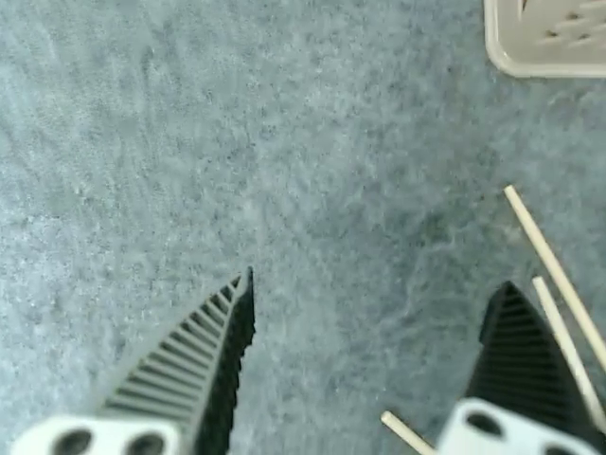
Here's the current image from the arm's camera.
From where the picture was taken, the grey carpet at (x=237, y=142) is about 0.208 metres away.
As far as I can tell, the point at (x=561, y=77) is 0.207 metres from the camera.
Looking through the camera, the point at (x=558, y=72) is about 0.207 metres away.
In this image, the depth of the point at (x=570, y=239) is roughly 0.205 metres.
As far as I can tell, the point at (x=250, y=263) is 0.206 metres from the camera.
